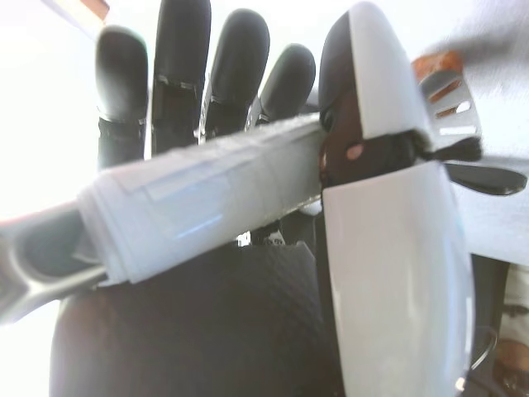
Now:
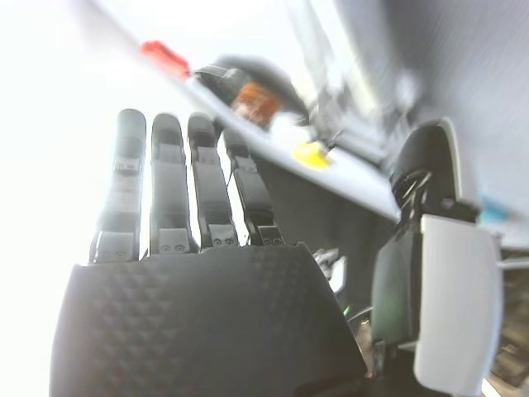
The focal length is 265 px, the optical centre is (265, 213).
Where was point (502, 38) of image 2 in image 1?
out of view
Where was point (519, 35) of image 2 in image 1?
out of view
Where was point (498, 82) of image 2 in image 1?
out of view
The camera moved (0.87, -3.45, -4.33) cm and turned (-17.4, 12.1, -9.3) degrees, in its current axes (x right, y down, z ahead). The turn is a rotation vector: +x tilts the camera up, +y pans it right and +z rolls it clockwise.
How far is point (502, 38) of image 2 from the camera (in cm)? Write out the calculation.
Same point in image 1: out of view, so can't triangulate
Depth ~ 10.3 cm
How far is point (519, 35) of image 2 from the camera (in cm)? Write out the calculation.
Same point in image 1: out of view, so can't triangulate
Depth ~ 9.7 cm
